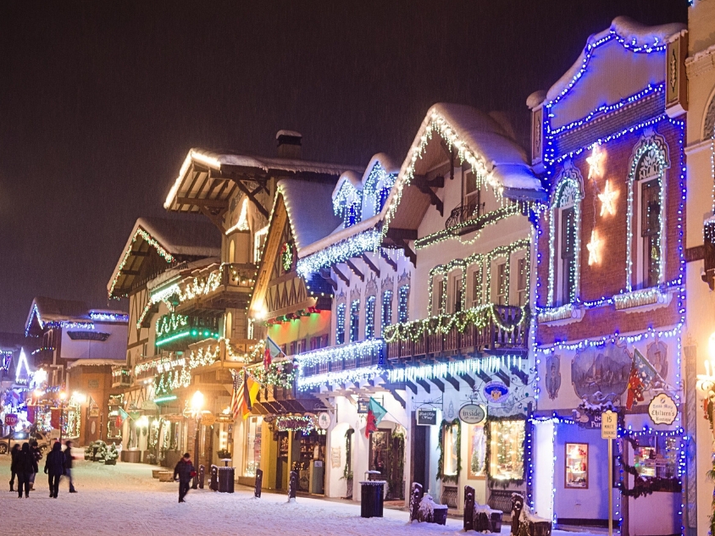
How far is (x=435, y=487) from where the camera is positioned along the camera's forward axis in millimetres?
32050

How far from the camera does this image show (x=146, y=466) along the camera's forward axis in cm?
6239

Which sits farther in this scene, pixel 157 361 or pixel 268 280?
pixel 157 361

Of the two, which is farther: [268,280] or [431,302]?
[268,280]

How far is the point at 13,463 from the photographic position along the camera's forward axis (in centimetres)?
3367

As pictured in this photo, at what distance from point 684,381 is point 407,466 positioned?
43.4ft

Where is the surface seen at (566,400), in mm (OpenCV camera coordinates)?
(4666, 2972, 26124)

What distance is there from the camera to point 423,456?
33113 mm

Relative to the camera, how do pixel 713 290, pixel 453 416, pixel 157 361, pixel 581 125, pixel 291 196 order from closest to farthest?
pixel 713 290
pixel 581 125
pixel 453 416
pixel 291 196
pixel 157 361

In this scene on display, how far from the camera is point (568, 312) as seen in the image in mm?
26102

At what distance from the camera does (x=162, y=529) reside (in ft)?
75.0

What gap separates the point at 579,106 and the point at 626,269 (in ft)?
13.8

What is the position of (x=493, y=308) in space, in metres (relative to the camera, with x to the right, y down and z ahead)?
(3.23, 0.97, 27.75)

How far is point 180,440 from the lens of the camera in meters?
61.1

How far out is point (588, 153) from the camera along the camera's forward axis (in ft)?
84.9

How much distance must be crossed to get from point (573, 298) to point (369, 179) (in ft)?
48.3

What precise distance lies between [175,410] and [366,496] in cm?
3580

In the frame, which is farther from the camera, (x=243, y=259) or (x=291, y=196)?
(x=243, y=259)

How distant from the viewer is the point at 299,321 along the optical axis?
1799 inches

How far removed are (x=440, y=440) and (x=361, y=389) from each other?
17.0ft

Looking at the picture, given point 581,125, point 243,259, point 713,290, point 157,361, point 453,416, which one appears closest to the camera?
point 713,290

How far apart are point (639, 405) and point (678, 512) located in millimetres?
2434

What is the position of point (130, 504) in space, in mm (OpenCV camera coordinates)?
(-6034, 6293, 31048)
